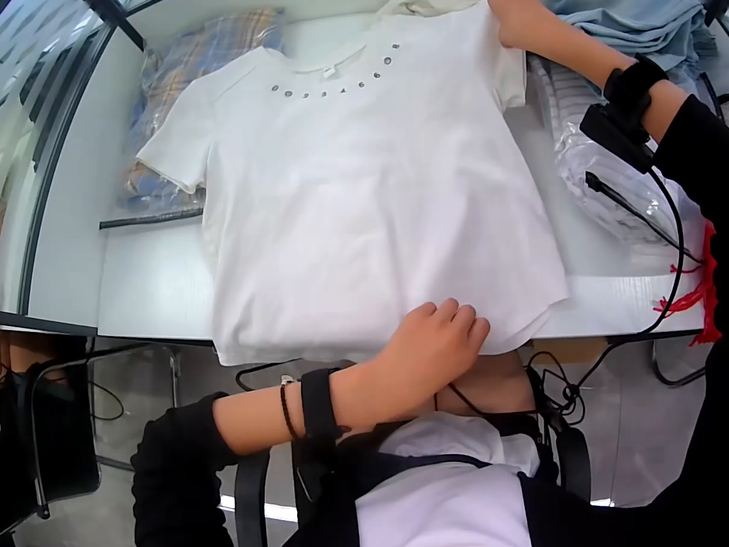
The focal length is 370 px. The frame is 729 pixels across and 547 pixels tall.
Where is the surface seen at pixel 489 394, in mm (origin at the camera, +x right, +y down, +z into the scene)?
(186, 175, 501)

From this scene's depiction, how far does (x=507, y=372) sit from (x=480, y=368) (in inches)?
1.87

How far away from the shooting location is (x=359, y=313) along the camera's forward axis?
0.37 meters

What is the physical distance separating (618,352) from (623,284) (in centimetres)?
81.5

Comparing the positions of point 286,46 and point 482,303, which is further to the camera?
point 286,46

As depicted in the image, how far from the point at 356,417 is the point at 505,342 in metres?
0.18

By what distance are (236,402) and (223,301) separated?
0.14 meters

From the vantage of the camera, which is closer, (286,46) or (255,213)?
(255,213)

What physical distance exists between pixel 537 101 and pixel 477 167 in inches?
4.49

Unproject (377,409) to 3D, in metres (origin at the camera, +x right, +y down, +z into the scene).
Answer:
(0.011, 0.103, 0.267)

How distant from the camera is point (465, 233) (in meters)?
0.37

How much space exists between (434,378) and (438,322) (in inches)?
1.84

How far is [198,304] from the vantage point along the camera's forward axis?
423 mm

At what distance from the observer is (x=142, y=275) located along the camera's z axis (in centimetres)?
42.4

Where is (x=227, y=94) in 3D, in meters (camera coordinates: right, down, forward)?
(-0.176, -0.238, 0.419)

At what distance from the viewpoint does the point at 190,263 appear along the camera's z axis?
0.42 m

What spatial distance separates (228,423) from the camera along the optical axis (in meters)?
0.26

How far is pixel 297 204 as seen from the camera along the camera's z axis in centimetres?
40.0

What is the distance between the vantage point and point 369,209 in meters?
0.39

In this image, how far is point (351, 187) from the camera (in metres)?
0.40
